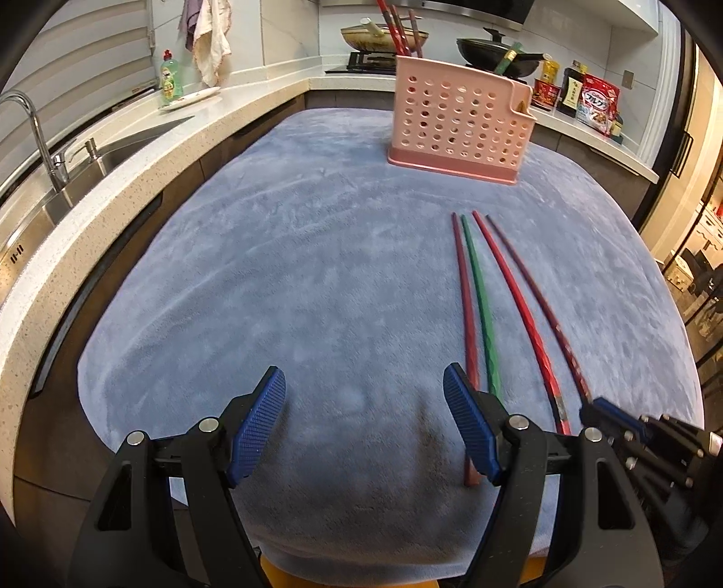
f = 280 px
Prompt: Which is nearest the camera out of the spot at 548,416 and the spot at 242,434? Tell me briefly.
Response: The spot at 242,434 is nearer.

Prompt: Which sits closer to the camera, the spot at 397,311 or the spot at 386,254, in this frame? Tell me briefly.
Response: The spot at 397,311 is closest.

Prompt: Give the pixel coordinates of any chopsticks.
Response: 478,289

